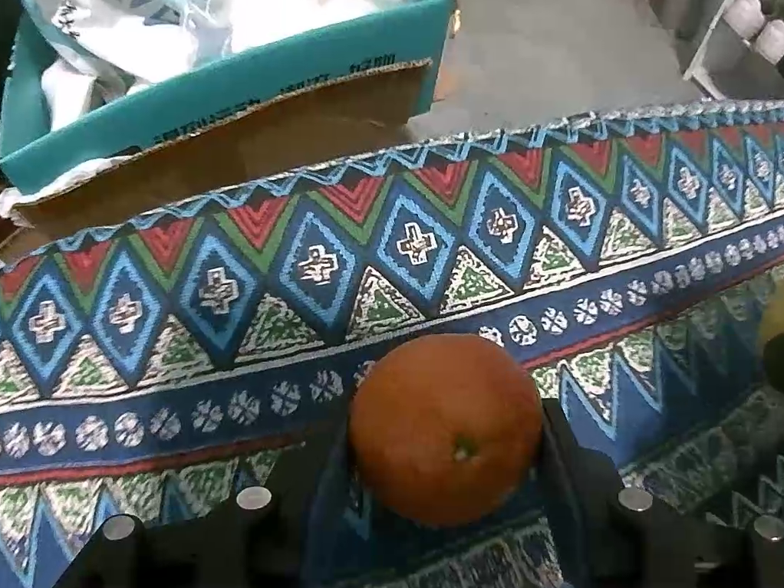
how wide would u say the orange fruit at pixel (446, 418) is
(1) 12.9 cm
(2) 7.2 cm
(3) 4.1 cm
3
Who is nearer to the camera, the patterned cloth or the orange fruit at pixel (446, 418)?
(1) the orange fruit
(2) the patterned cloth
1
